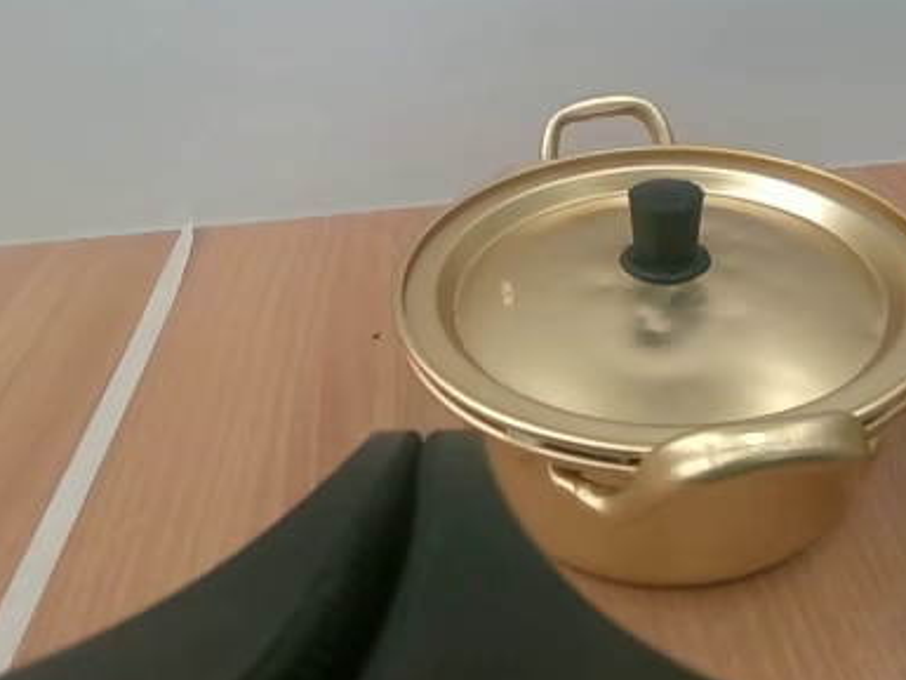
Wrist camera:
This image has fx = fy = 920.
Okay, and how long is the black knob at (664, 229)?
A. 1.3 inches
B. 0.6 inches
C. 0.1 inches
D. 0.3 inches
A
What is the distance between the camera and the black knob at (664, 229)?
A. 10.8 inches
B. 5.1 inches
A
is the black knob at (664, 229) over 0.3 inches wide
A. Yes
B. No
A
